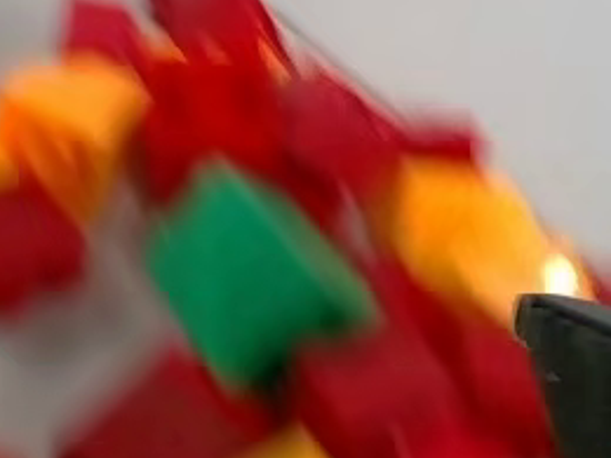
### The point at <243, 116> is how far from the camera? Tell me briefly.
Looks like 0.236m.

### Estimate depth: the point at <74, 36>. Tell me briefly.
0.238m.

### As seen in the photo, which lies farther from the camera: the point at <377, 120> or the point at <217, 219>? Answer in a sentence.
My answer is the point at <377, 120>.

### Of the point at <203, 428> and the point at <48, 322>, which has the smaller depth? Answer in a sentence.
The point at <203, 428> is the nearer one.

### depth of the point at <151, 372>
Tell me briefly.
Depth: 0.186m.

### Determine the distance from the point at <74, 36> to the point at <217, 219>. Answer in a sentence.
That's roughly 0.076m.

